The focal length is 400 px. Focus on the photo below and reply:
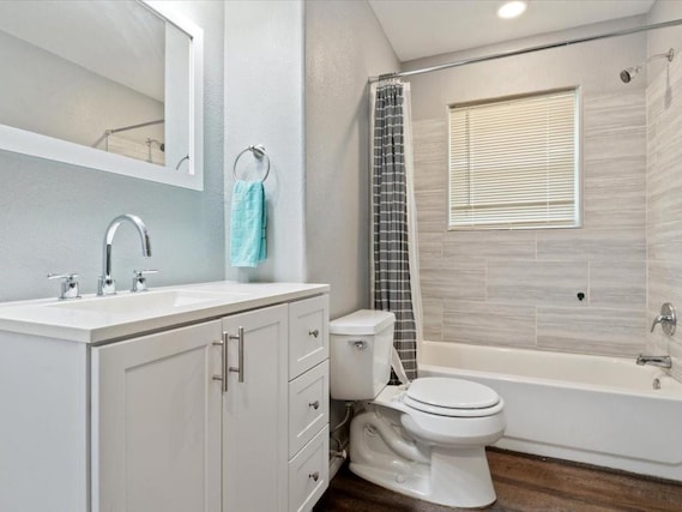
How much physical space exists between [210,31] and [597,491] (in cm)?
271

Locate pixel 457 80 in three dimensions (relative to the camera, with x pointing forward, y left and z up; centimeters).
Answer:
(292, -83, 126)

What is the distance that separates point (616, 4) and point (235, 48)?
226 centimetres

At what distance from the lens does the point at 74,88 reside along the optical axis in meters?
1.22

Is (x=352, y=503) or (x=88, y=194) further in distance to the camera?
(x=352, y=503)

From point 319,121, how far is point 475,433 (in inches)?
59.1

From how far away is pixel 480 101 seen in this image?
2.89 m

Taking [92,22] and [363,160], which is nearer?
[92,22]

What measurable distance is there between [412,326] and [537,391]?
0.72 m

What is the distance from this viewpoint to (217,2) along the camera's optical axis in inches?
71.6

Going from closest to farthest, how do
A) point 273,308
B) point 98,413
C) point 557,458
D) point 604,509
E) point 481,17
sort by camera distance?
1. point 98,413
2. point 273,308
3. point 604,509
4. point 557,458
5. point 481,17

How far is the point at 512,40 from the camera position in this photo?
2.82 m

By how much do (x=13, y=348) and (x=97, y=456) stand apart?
28 cm

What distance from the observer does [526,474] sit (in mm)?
1991

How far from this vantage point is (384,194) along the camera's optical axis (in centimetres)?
232

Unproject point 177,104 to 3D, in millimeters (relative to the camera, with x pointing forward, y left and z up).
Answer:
(1624, 671, 620)

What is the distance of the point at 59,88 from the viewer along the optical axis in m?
1.18

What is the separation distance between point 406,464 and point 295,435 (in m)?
0.83

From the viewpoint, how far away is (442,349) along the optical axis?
2887 millimetres

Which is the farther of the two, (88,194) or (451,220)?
(451,220)

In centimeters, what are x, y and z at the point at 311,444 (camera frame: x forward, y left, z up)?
(146, 11, -69)

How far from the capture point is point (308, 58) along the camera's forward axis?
5.71 feet

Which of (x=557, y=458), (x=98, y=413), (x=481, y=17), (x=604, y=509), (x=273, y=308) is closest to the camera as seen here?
(x=98, y=413)
